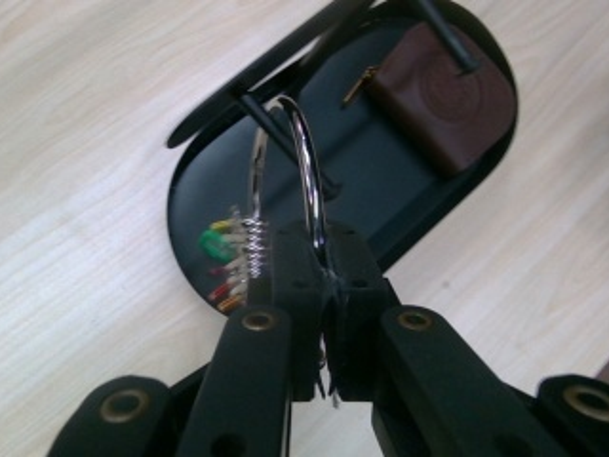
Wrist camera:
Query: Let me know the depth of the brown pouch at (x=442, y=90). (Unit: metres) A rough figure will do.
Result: about 0.31 m
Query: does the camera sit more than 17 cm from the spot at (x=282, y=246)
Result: no
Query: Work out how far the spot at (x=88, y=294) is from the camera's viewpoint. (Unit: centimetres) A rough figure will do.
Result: about 26 cm
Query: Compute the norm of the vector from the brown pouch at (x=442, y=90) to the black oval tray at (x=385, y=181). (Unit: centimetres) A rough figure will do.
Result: about 8 cm
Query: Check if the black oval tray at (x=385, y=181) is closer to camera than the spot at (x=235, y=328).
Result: no
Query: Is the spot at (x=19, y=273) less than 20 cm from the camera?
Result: no
